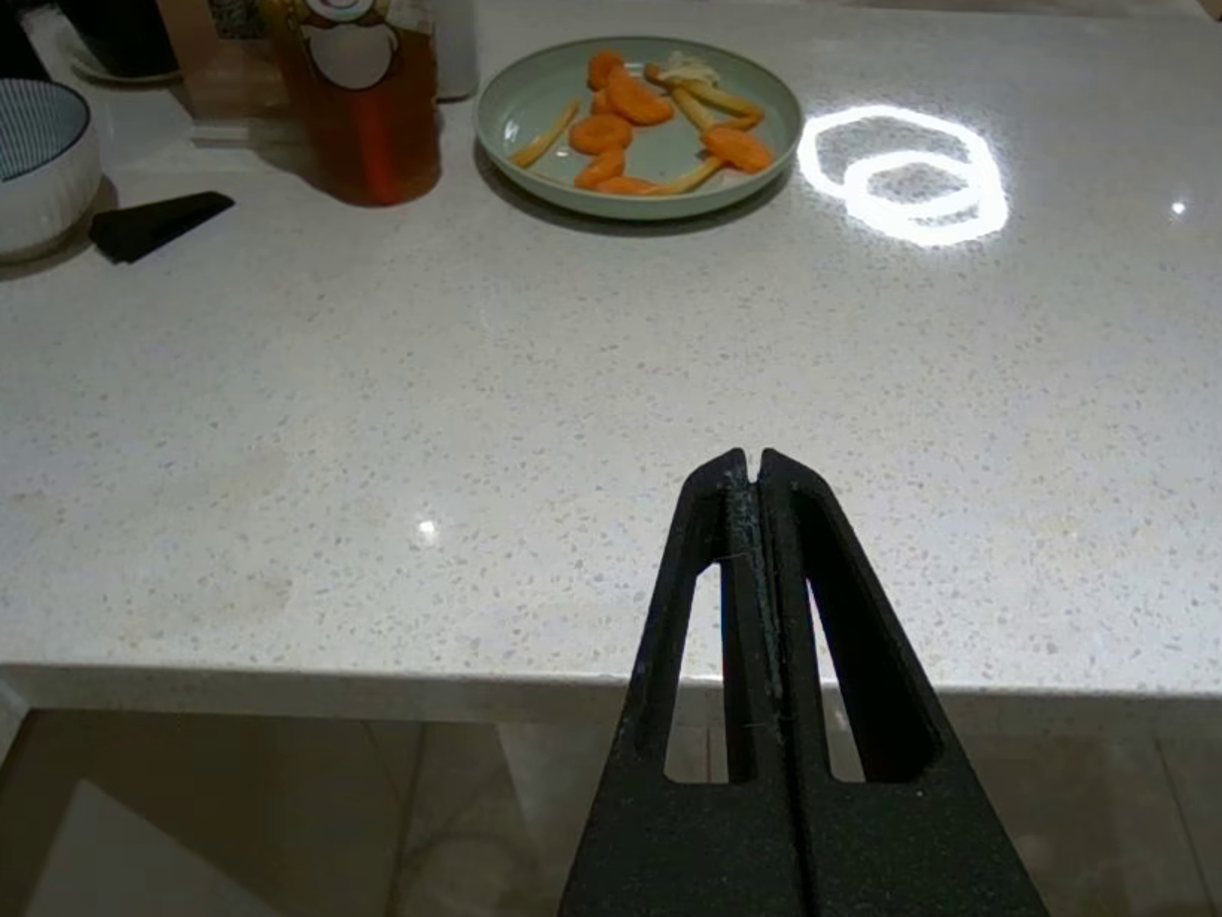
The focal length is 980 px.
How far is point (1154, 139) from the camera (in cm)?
63.7
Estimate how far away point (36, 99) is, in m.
0.515
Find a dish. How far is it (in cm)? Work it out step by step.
Pixel: (532, 91)
Edge pixels: (477, 128), (799, 128)
Apparent span = 799 - 477 = 322 px
True span ≈ 19.8 cm
Depth = focal length · true span / apparent span = 980 · 19.8 / 322 = 60.3 cm
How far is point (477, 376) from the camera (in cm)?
47.1
